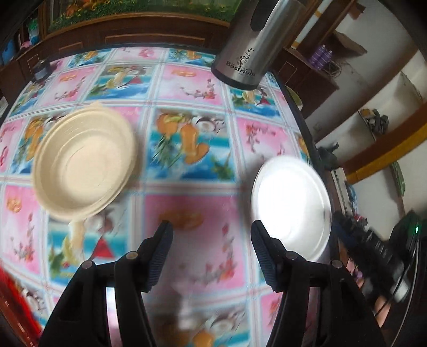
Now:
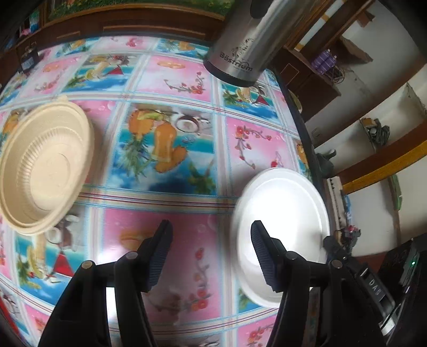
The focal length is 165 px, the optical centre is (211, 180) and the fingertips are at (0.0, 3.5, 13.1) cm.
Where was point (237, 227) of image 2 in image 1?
[253, 208]
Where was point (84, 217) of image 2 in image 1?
[125, 204]
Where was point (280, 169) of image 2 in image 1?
[285, 159]
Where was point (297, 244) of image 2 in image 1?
[304, 222]
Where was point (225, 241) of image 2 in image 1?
[245, 218]
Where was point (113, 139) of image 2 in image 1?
[145, 138]
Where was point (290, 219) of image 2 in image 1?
[297, 200]
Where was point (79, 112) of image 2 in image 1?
[114, 116]
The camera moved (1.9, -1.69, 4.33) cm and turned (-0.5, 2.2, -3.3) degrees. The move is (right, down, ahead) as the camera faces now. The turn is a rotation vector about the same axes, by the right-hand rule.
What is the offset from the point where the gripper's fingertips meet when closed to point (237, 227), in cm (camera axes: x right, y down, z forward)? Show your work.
Same point in image 1: (253, 208)
Lens distortion: too large to triangulate
Depth ~ 13.0 cm
Right of the camera = (x - centre x) * depth / focal length = (237 - 211) * 13.0 / 165 = 2.0 cm
Down from the camera = (y - centre y) * depth / focal length = (227 - 180) * 13.0 / 165 = 3.7 cm
From the fingertips = (right, down, depth) - fingertips = (2.0, 3.7, 13.0) - (0.0, 3.5, 13.1) = (2.0, 0.2, -0.1) cm
Between the fingers? maybe
